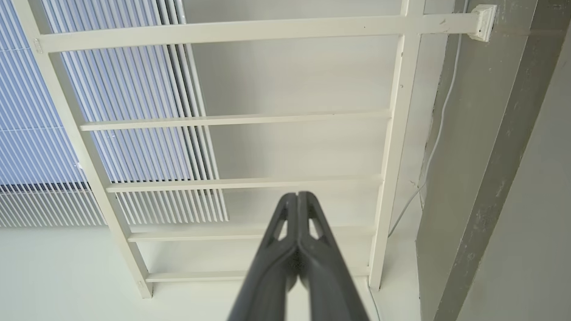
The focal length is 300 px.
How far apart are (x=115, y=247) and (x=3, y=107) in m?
0.656

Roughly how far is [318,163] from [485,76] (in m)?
0.581

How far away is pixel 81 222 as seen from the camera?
1.284m

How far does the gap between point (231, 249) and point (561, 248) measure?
0.951 meters

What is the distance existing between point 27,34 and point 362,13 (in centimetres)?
83.4

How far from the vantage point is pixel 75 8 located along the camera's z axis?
865 mm

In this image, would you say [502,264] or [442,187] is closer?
[502,264]

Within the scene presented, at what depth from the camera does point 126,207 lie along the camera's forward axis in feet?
3.533

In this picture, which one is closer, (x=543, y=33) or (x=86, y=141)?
(x=543, y=33)

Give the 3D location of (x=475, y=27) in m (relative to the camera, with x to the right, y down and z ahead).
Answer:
(0.409, -0.286, 0.645)

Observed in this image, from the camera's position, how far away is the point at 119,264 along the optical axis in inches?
46.36

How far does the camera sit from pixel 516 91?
0.571 metres

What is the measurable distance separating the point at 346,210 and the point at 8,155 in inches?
53.16

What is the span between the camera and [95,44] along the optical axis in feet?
2.224

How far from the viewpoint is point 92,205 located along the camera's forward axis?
48.54 inches

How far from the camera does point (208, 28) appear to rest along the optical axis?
66.4 cm

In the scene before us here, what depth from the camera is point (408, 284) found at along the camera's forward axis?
104.8cm

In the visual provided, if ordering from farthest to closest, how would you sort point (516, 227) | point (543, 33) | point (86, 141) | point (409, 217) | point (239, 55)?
point (409, 217)
point (239, 55)
point (86, 141)
point (516, 227)
point (543, 33)

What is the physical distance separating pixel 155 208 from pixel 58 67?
55.2 centimetres

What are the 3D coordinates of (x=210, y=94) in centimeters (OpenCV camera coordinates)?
(-24.7, -21.5, 99.6)

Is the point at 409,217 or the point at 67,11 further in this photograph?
the point at 409,217

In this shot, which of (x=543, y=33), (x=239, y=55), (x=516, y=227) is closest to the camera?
(x=543, y=33)

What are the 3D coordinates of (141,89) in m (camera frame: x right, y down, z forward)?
(-0.433, -0.212, 0.909)
